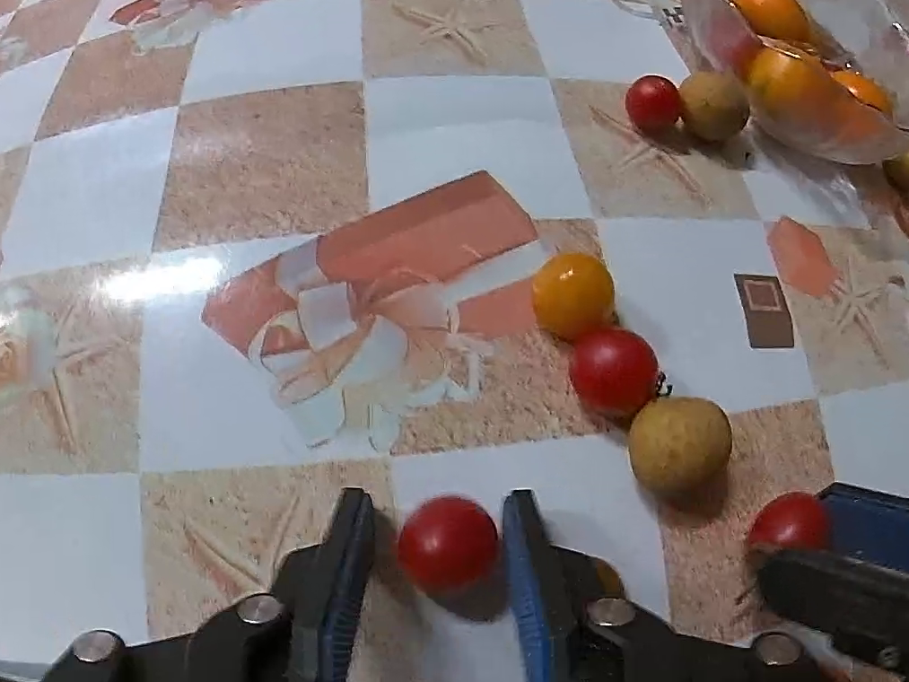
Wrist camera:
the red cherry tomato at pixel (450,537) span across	2.2cm.
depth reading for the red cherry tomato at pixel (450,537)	11.1cm.
